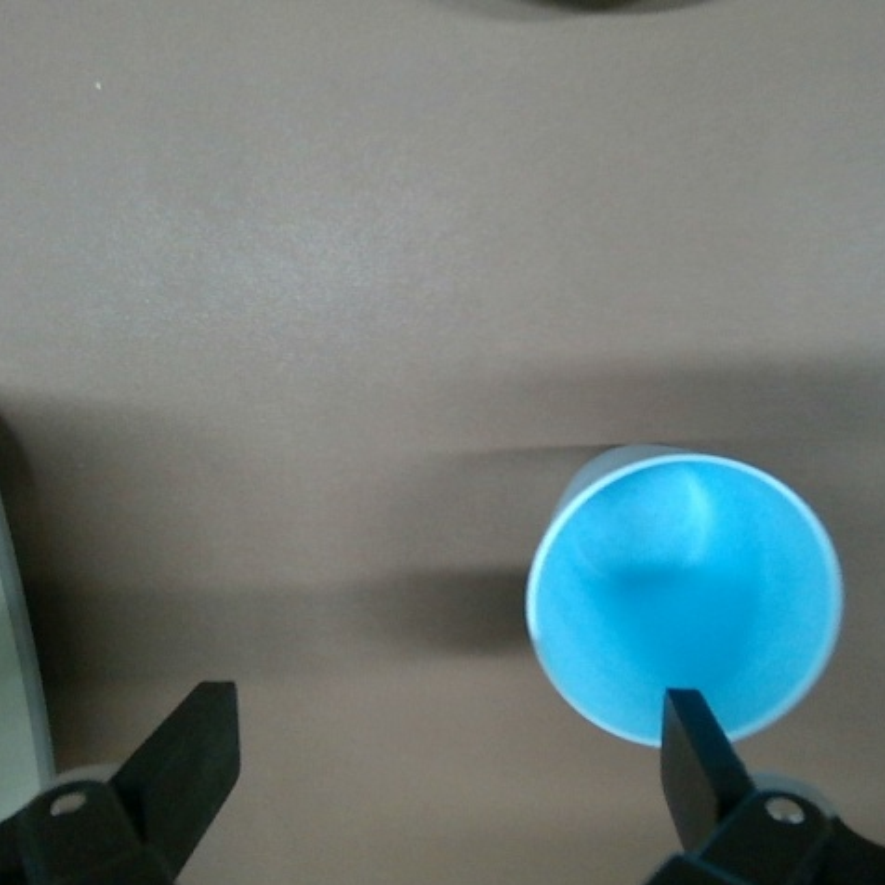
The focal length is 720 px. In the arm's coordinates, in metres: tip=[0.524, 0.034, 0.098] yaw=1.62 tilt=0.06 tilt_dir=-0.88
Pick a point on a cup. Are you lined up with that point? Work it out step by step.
Cup: at (683, 595)
Spot straight below the gripper: (483, 585)
Offset right in the image: about 0.071 m
Offset up in the image: about 0.000 m
Image right, in the arm's axes = (cos(yaw), sin(yaw)) = (cos(1.62), sin(1.62)) = (-0.049, 0.999)
Image up, in the arm's axes = (-sin(yaw), cos(yaw)) = (-0.999, -0.049)
Move = offset right * image right + offset up * image up = 0.071 * (-0.049, 0.999) + 0.000 * (-0.999, -0.049) = (-0.003, 0.071) m
New position = tip + move = (0.524, 0.034) + (-0.003, 0.071) = (0.521, 0.105) m
Distance to move = sqrt((-0.003)^2 + 0.071^2) = 0.071 m
Lined up (within 0.02 m)? 0.071 >= 0.02, so no
